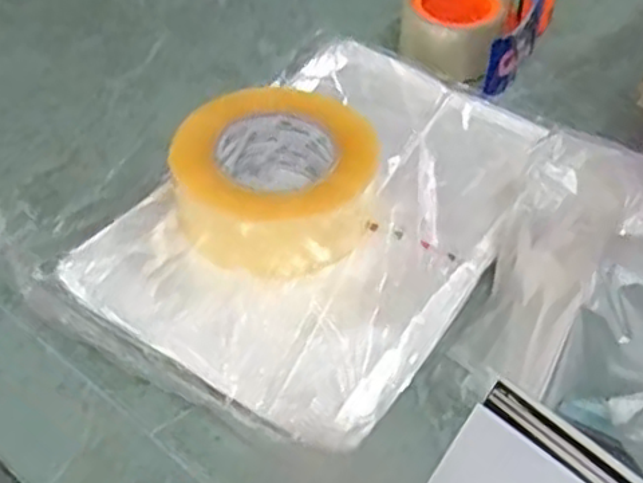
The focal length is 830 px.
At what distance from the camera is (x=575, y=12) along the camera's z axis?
0.80 m

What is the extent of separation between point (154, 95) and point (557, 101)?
0.34 meters

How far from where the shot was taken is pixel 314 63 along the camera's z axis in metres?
0.69

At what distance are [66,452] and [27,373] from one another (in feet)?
0.19

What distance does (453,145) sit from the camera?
0.63 m

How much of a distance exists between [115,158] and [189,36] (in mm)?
172

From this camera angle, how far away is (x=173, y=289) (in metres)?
0.53

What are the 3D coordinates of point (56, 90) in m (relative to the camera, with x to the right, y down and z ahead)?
(-0.214, -0.122, 0.688)

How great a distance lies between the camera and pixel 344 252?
54.4 cm

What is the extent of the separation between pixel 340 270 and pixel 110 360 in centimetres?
15.2

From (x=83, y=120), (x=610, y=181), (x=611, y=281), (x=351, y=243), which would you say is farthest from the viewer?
(x=83, y=120)

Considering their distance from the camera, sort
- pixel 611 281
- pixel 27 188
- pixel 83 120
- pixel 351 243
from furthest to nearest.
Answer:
1. pixel 83 120
2. pixel 27 188
3. pixel 351 243
4. pixel 611 281

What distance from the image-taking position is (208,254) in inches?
21.79

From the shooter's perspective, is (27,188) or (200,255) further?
(27,188)

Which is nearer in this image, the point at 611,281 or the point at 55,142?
the point at 611,281

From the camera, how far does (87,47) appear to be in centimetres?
73.2

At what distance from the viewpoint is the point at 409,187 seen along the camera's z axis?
0.60 meters

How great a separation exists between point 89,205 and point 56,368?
12.8 centimetres

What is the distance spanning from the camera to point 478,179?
60.3 cm

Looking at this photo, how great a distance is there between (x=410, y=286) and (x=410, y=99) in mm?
188

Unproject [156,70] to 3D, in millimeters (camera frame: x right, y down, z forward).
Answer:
(-139, -144, 713)

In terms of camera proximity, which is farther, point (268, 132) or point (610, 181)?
point (268, 132)

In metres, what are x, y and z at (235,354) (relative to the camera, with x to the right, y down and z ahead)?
(-0.050, 0.066, 0.485)
